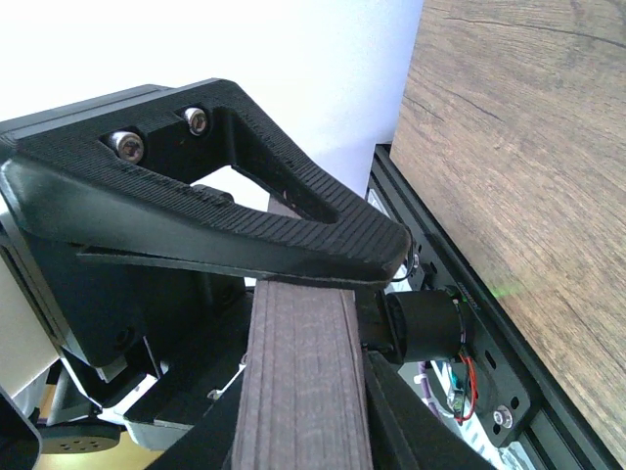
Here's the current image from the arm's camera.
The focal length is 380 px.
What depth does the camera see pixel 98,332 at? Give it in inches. 4.3 in
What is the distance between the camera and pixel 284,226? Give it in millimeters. 77 mm
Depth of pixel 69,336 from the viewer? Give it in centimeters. 10.5 cm
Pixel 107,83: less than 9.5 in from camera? Nope
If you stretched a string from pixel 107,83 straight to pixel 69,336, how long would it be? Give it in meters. 0.458 m
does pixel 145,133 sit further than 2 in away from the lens Yep
